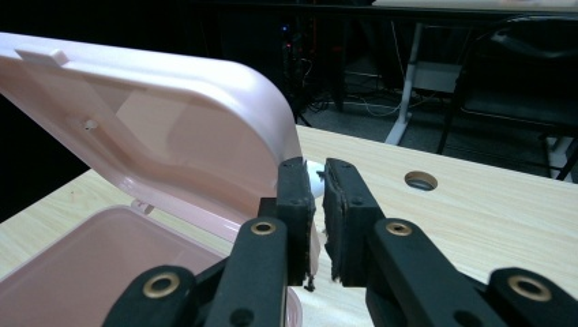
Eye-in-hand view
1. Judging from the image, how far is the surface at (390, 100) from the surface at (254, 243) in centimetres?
214.6
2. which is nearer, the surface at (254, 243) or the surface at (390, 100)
surface at (254, 243)
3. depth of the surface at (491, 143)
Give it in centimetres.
159.9
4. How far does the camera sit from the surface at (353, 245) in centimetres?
7.7
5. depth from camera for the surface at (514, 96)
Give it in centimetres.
108.3
